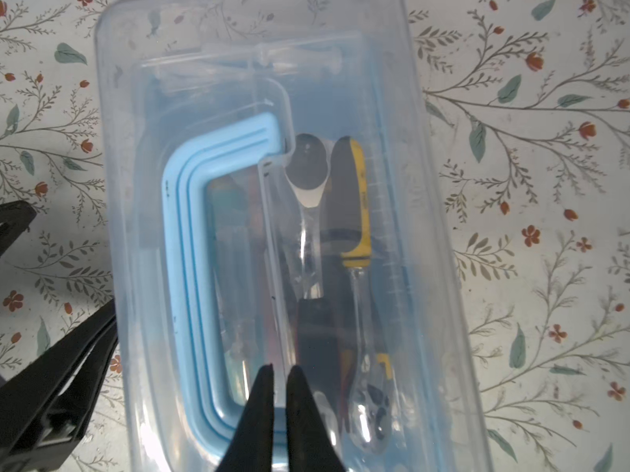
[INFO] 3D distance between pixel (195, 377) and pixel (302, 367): 61 mm
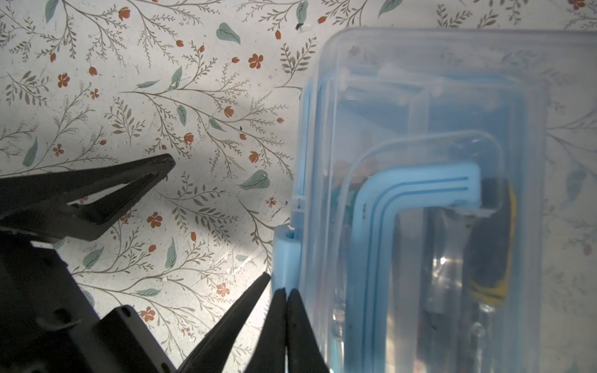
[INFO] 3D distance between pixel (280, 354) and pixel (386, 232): 64 mm
